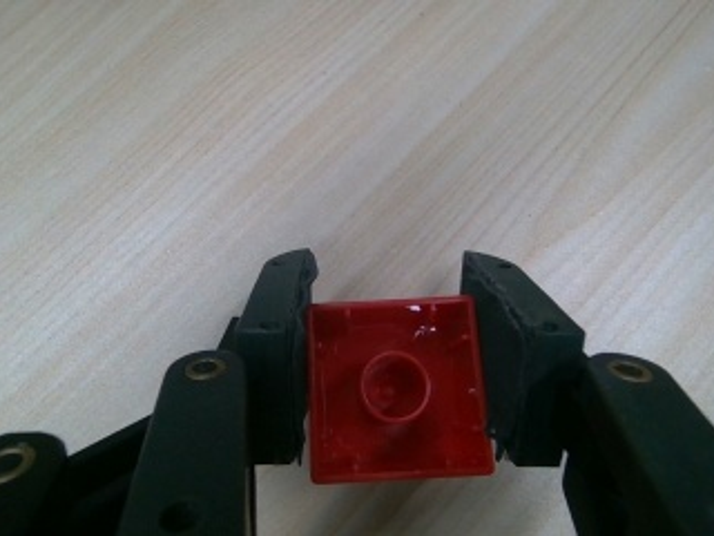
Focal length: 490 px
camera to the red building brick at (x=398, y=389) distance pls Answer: 8.6 cm
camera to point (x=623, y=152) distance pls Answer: 12.8 cm
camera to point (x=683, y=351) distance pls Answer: 11.3 cm
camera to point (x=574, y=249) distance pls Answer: 12.0 cm
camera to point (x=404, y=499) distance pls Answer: 10.5 cm
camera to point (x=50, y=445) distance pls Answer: 5.9 cm
